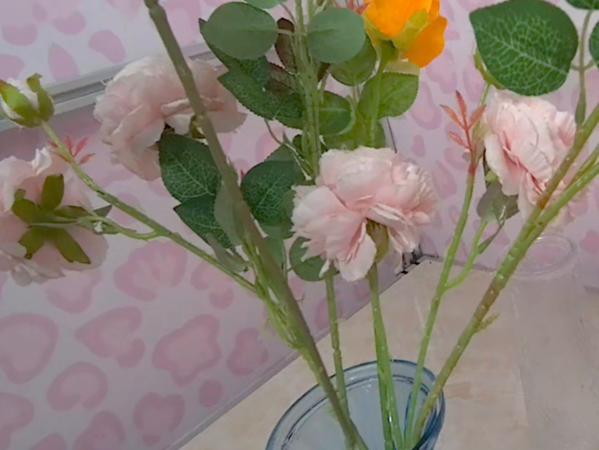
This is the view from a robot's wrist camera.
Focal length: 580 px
Now find how far the spot at (83, 210) is from the spot at (100, 405). In inches, please. Round it. Say it as you would aloud.
seventeen inches
Depth-wise, which is further back, the spot at (83, 210) or the spot at (180, 435)?
the spot at (180, 435)
Is it the spot at (283, 213) or the spot at (100, 405) that's farther from the camera?
the spot at (100, 405)
Depth-wise, which is further back, the spot at (365, 274) or the spot at (51, 72)?
the spot at (51, 72)
